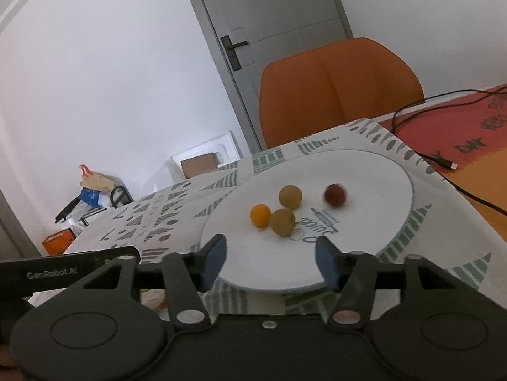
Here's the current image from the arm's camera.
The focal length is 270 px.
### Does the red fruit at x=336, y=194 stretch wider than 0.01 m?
yes

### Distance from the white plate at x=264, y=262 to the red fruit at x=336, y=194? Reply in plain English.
The Euclidean distance from the red fruit at x=336, y=194 to the white plate at x=264, y=262 measures 0.099 m.

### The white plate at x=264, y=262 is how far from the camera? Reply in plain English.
The range from the camera to the white plate at x=264, y=262 is 0.242 m.

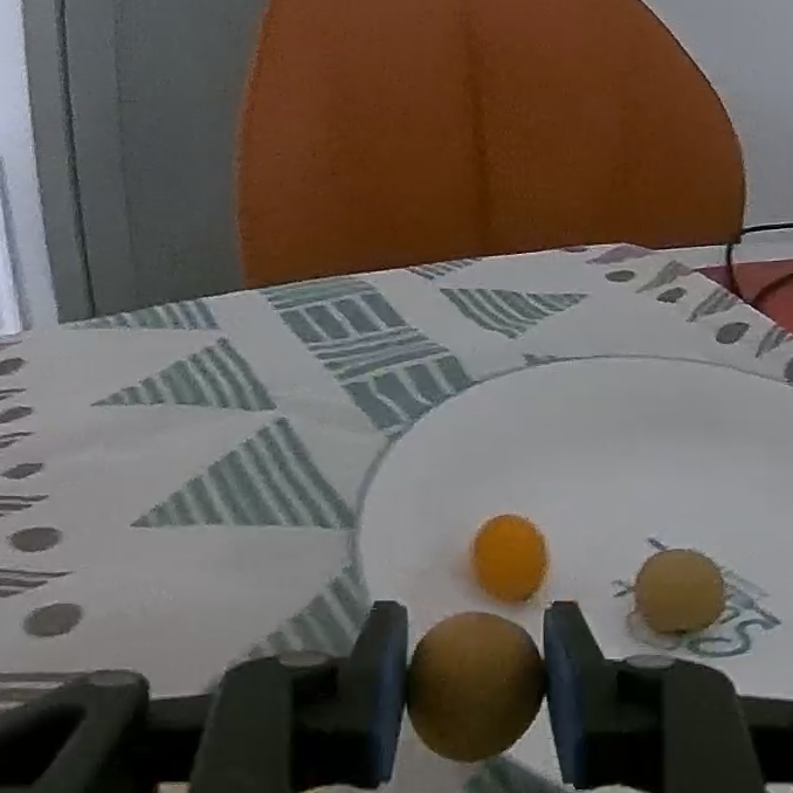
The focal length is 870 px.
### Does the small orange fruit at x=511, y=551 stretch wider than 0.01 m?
yes

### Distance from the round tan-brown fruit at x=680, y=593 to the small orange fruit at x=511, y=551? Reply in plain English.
The Euclidean distance from the small orange fruit at x=511, y=551 to the round tan-brown fruit at x=680, y=593 measures 0.053 m.

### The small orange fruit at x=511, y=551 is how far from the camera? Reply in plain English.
The range from the camera to the small orange fruit at x=511, y=551 is 0.267 m.

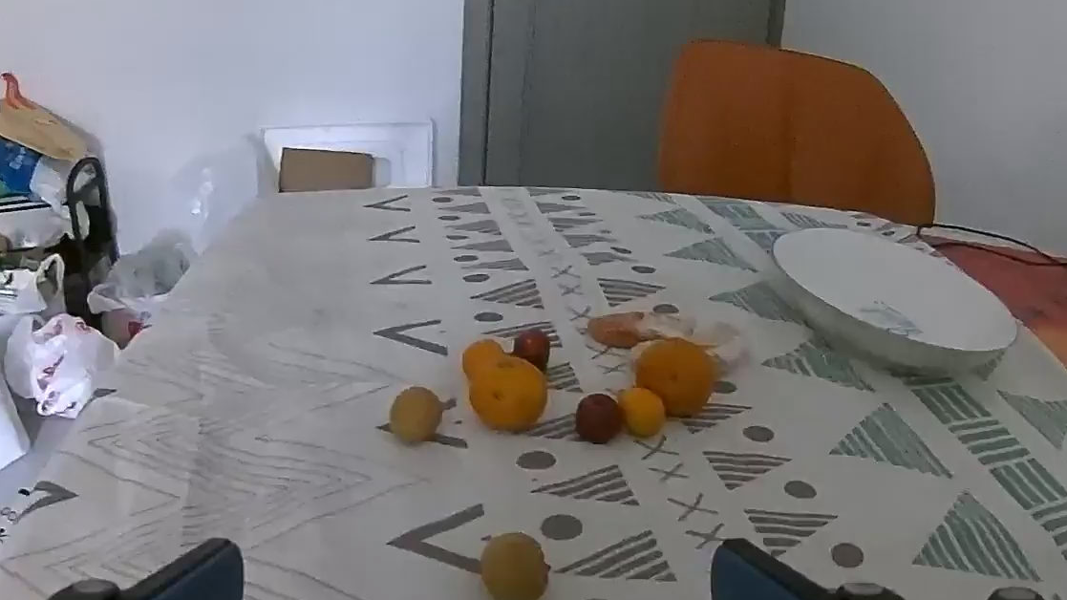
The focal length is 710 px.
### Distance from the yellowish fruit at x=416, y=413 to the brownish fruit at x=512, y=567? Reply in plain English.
The Euclidean distance from the brownish fruit at x=512, y=567 to the yellowish fruit at x=416, y=413 measures 0.111 m.

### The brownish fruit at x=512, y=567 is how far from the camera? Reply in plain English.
The range from the camera to the brownish fruit at x=512, y=567 is 0.264 m.

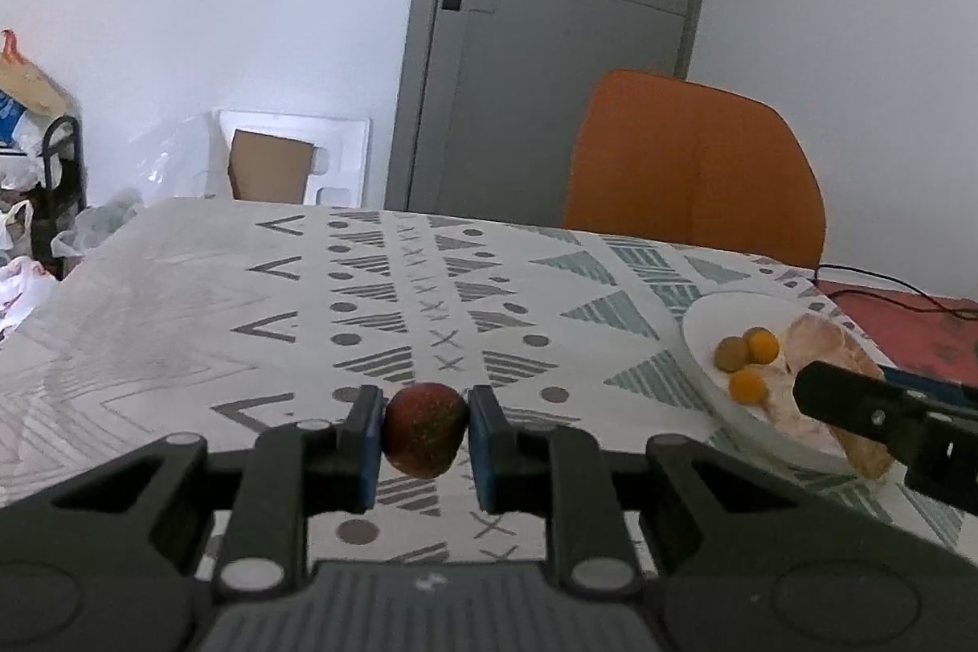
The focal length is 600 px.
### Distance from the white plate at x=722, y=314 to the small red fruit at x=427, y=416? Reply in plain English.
The Euclidean distance from the small red fruit at x=427, y=416 to the white plate at x=722, y=314 measures 0.375 m.

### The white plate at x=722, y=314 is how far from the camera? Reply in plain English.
The range from the camera to the white plate at x=722, y=314 is 0.428 m.

